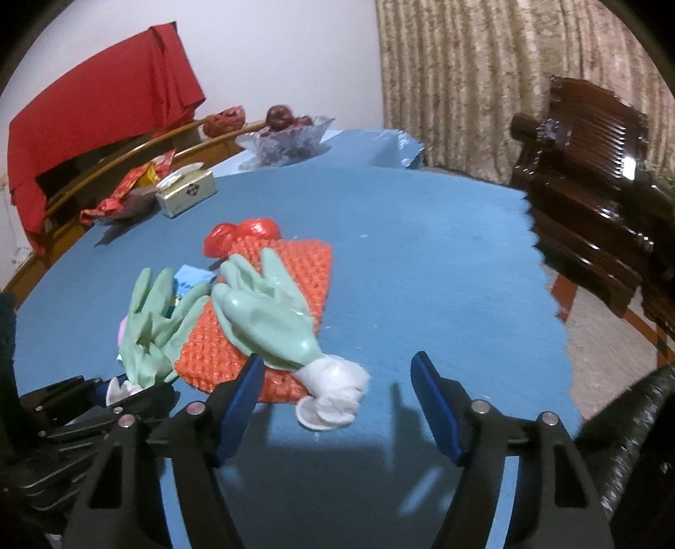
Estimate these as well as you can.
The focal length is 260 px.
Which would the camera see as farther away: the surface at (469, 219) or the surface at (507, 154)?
My answer is the surface at (507, 154).
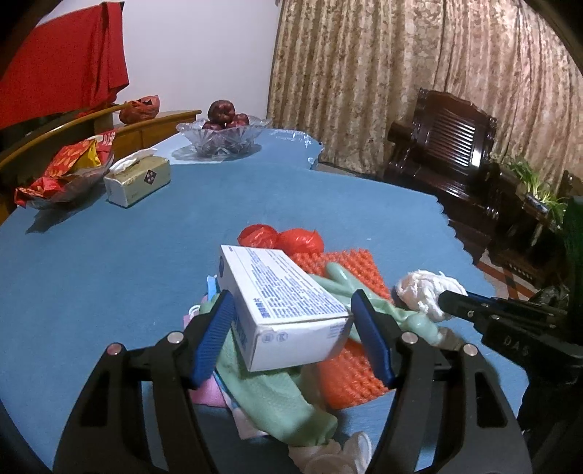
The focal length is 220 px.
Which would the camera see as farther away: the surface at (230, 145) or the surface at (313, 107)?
My answer is the surface at (313, 107).
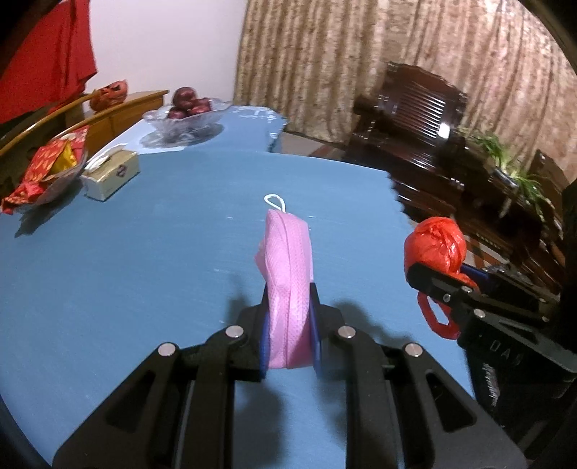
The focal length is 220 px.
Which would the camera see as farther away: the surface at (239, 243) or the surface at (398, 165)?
My answer is the surface at (398, 165).
